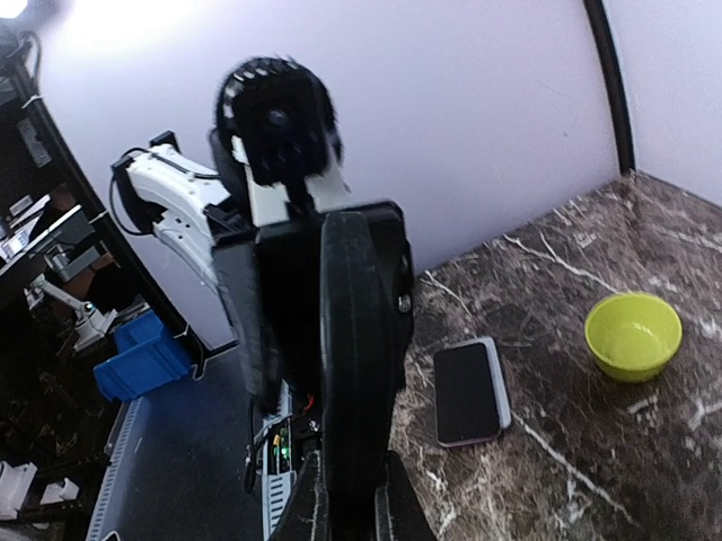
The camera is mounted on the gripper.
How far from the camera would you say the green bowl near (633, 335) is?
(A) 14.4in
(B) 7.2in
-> A
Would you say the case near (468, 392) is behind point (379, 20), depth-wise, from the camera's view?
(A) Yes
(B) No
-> B
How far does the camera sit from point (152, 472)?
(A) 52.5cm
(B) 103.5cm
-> A
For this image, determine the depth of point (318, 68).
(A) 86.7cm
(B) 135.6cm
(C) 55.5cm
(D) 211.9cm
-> C
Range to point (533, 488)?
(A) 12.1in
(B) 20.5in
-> A
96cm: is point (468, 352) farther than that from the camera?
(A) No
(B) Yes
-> A
